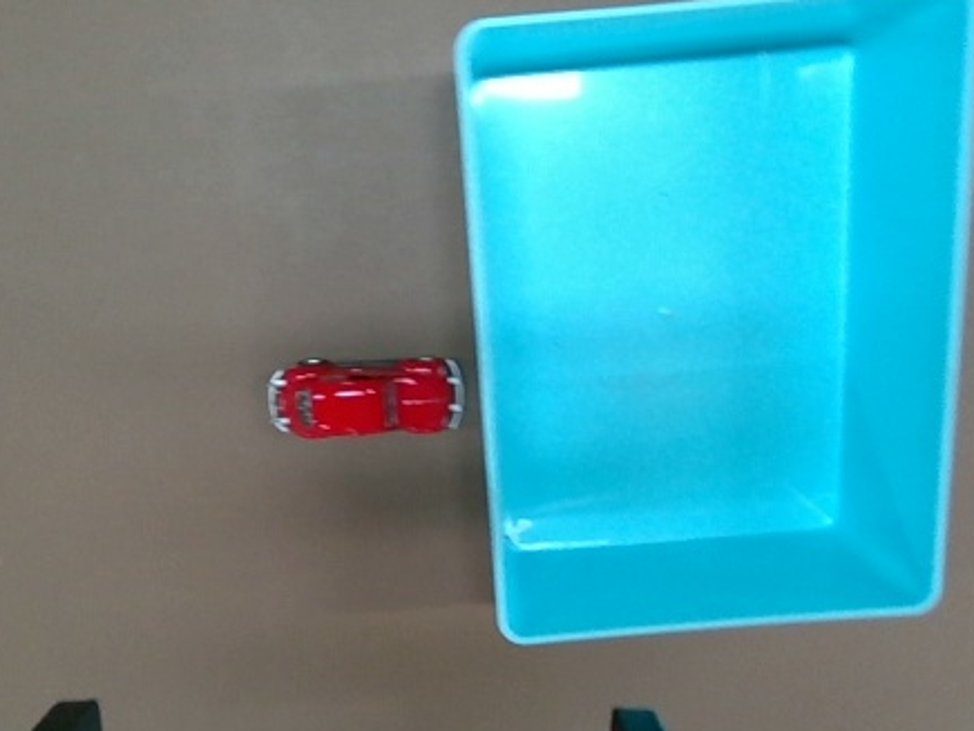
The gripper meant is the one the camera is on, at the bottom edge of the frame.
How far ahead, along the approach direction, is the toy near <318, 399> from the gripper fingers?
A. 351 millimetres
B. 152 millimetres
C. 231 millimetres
A. 351 millimetres
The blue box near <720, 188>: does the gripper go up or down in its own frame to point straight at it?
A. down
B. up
B. up
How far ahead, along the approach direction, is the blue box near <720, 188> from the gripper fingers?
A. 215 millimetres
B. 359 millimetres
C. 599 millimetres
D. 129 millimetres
B. 359 millimetres
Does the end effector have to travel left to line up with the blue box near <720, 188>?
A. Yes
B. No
B. No
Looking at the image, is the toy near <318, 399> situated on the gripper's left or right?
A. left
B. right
A. left
